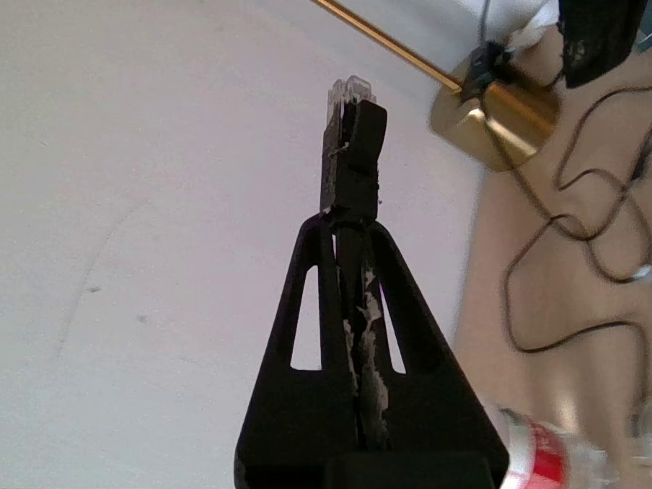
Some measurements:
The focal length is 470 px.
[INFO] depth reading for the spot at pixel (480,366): 509 mm
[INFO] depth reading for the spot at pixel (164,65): 499 mm
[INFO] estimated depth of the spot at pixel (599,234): 450 mm
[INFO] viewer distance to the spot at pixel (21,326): 378 mm
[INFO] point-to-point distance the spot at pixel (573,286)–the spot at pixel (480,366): 127 mm
